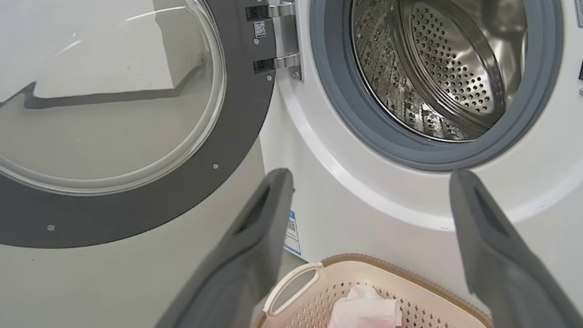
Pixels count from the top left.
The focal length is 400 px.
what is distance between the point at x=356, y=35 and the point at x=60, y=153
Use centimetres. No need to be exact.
Approx. 41 cm
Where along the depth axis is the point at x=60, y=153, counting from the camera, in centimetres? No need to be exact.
Approx. 48 cm
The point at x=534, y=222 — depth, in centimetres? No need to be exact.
Approx. 40 cm
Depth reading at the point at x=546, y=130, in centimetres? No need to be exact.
Approx. 37 cm
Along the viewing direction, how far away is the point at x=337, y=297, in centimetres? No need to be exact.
Approx. 62 cm
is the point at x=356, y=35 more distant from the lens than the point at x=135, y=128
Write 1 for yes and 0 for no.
1
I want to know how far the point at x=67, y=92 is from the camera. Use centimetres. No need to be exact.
Approx. 46 cm
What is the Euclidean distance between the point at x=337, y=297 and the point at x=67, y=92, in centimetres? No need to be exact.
Approx. 45 cm
